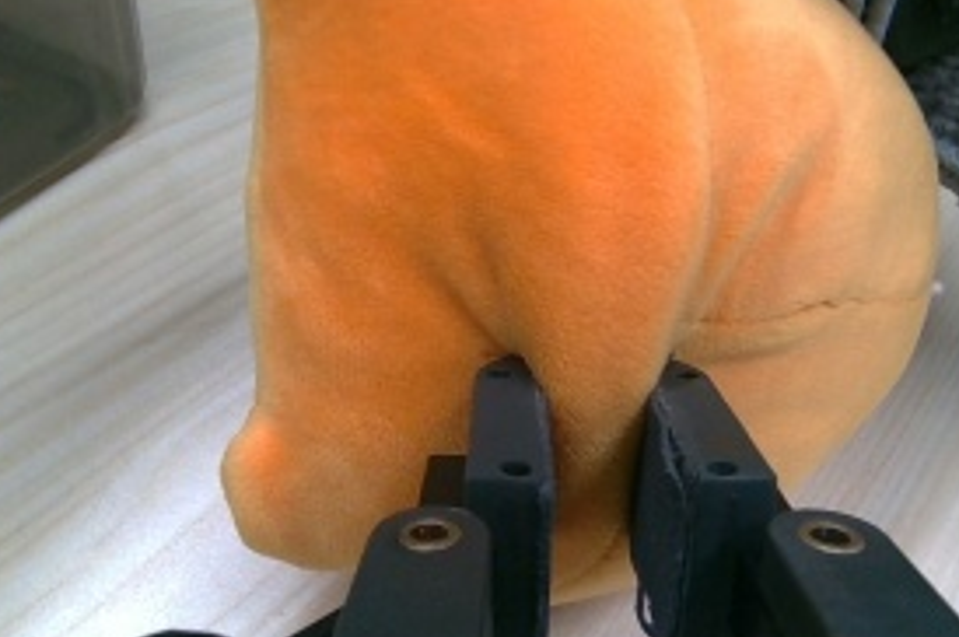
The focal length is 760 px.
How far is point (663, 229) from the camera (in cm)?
8.4
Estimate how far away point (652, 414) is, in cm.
9.1
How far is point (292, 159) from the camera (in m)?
0.093
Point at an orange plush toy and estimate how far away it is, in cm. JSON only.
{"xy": [589, 180], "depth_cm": 8.3}
